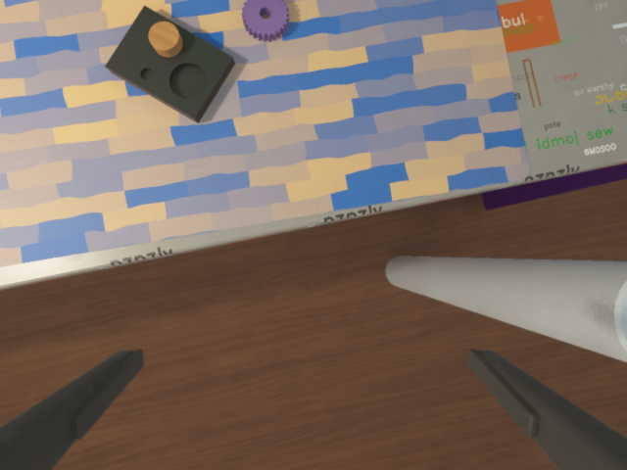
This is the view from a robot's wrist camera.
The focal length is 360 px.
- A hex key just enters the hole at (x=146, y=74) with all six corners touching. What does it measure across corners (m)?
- About 0.010 metres.
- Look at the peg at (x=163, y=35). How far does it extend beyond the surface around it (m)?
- About 0.010 metres.
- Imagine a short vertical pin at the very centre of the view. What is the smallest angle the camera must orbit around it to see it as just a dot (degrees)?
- About 4°.
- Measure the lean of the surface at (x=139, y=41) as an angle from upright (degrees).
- About 90°.
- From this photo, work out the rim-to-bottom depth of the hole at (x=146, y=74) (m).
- About 0.003 metres.
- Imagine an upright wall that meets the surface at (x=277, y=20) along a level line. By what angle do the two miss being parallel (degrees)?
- About 90°.
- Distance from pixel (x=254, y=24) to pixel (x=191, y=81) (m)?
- About 0.070 metres.
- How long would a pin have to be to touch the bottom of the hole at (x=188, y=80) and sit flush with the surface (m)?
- About 0.005 metres.
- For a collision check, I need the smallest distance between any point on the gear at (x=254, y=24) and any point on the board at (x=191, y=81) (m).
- About 0.028 metres.
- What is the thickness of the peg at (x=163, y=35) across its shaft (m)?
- About 0.023 metres.
